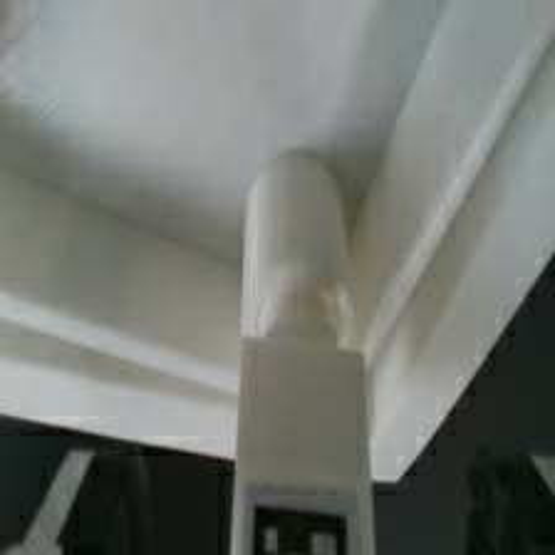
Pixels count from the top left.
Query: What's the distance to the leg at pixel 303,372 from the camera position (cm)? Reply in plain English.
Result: Roughly 9.3 centimeters from the viewpoint.
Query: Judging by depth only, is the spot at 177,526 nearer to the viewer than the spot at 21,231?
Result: nope
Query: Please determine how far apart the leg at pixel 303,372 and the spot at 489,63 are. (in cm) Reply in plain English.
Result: Just about 5.8 centimeters.
